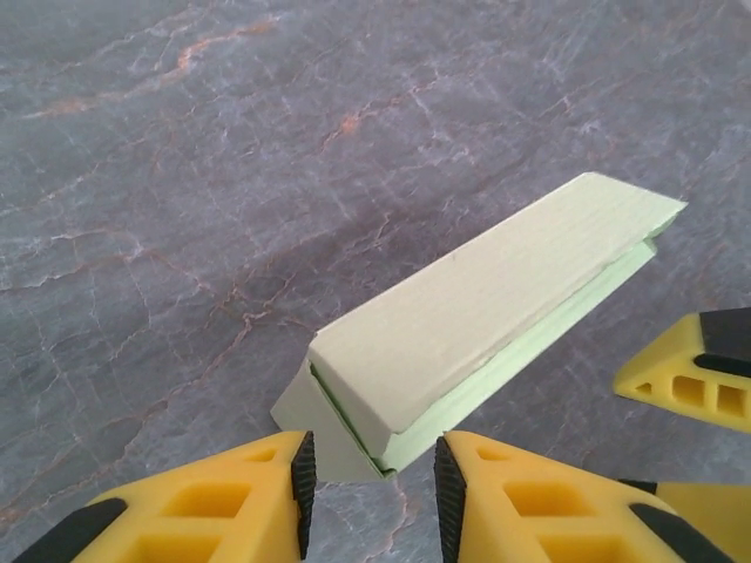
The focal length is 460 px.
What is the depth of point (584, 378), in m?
0.275
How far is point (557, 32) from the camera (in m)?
0.423
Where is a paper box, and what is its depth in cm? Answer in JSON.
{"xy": [400, 368], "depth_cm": 12.1}
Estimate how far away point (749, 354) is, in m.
0.143
